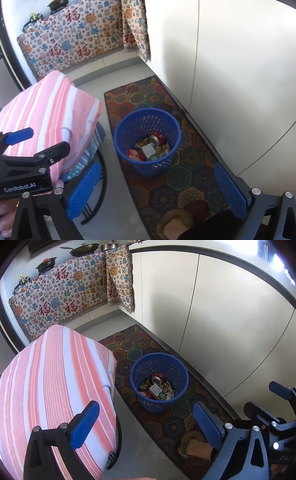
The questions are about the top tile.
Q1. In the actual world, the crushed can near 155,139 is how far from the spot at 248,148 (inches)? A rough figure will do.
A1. 17in

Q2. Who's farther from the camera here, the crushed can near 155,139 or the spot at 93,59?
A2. the spot at 93,59

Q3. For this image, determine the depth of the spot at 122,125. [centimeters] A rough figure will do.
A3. 55cm

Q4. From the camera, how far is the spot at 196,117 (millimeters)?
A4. 638mm

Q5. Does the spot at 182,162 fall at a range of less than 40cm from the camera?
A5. no

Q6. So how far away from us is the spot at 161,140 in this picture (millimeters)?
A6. 649mm

